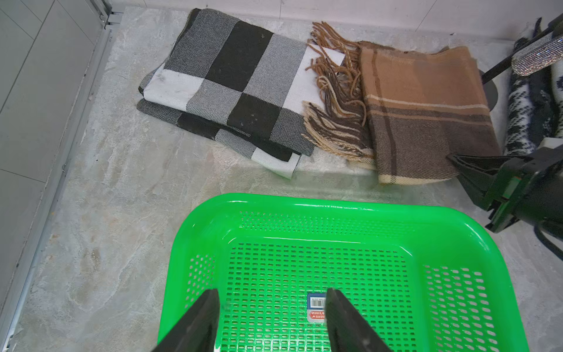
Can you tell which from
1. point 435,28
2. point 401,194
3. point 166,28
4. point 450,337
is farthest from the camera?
point 435,28

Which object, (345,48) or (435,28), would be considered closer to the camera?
(345,48)

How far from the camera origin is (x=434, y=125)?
1.130 ft

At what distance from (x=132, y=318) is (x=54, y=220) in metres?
0.184

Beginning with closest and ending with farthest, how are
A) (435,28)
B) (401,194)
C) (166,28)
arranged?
1. (401,194)
2. (166,28)
3. (435,28)

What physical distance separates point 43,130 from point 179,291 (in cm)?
36.8

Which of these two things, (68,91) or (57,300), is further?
(68,91)

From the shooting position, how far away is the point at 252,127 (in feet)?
1.066

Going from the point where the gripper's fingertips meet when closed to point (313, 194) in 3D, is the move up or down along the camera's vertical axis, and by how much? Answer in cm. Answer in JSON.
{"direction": "up", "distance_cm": 2.7}

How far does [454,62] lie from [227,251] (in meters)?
0.538

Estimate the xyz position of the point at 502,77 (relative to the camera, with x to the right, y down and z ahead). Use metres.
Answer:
(0.481, -0.204, 0.418)

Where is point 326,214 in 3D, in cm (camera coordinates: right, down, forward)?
(6.1, 4.1, 24.4)

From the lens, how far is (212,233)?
25.4 centimetres

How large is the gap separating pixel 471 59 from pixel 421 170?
26.0 centimetres

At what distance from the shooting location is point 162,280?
0.279 metres

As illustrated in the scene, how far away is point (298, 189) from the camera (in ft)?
1.064

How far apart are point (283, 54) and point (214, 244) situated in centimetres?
34.5

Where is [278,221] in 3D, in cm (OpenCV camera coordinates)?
(0.2, 5.4, 26.8)

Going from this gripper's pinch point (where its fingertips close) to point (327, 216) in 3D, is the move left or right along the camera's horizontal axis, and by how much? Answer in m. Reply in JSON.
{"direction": "right", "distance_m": 0.064}

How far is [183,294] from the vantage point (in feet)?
0.659

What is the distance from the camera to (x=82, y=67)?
1.247ft

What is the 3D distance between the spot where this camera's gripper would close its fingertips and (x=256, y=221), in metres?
0.177

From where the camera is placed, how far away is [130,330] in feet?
0.857

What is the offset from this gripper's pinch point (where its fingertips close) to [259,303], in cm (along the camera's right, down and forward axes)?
(-2.3, 10.8, 17.3)

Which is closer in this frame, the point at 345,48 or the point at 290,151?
the point at 290,151

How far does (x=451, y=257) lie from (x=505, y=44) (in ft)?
1.718

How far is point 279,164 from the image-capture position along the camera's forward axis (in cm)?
33.1
